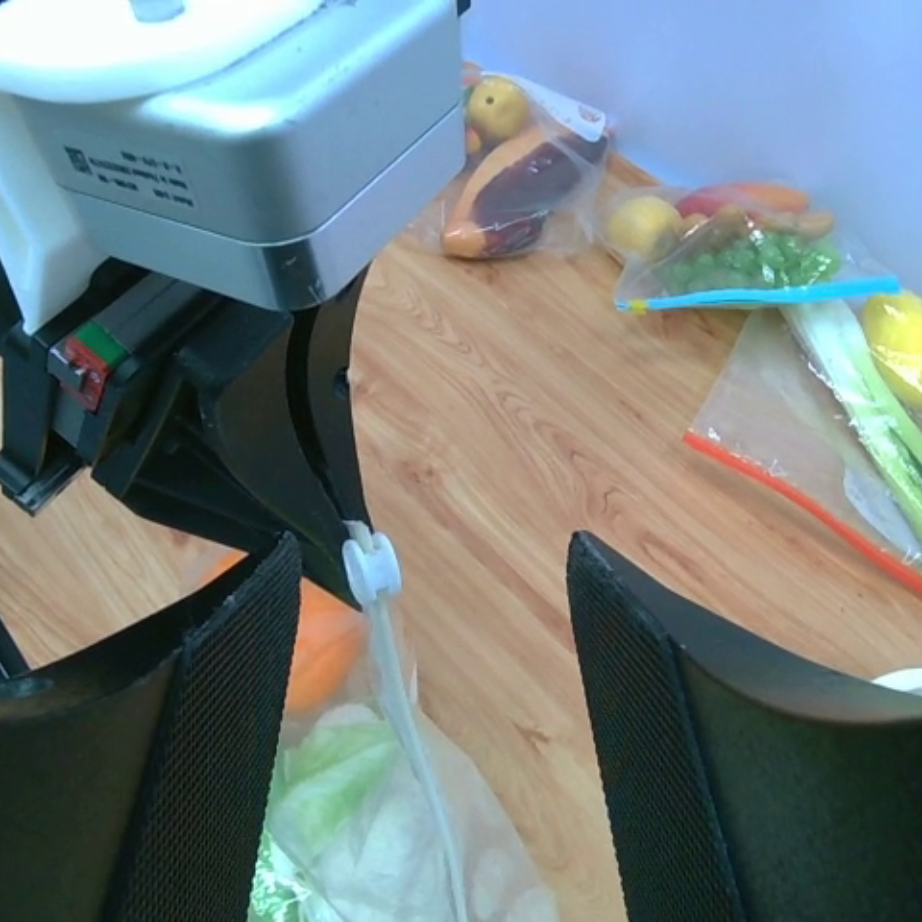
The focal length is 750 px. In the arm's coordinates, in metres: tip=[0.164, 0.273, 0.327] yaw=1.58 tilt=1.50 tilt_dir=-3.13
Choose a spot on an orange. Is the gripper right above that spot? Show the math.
Orange: at (329, 642)
Where the gripper would land: (402, 840)
Error right in the image ≈ -0.039 m
Error up in the image ≈ 0.071 m
Image right, in the arm's axes = (cos(yaw), sin(yaw)) = (cos(1.58), sin(1.58)) = (-0.009, 1.000)
Image up, in the arm's axes = (-sin(yaw), cos(yaw)) = (-1.000, -0.009)
Move = error right × image right + error up × image up = -0.039 × (-0.009, 1.000) + 0.071 × (-1.000, -0.009) = (-0.071, -0.040) m
Target = tip + move = (0.164, 0.273) + (-0.071, -0.040) = (0.093, 0.233) m
Distance to move = √((-0.071)² + (-0.040)²) = 0.081 m
Lined up (within 0.02 m)? 0.081 ≥ 0.02, so no
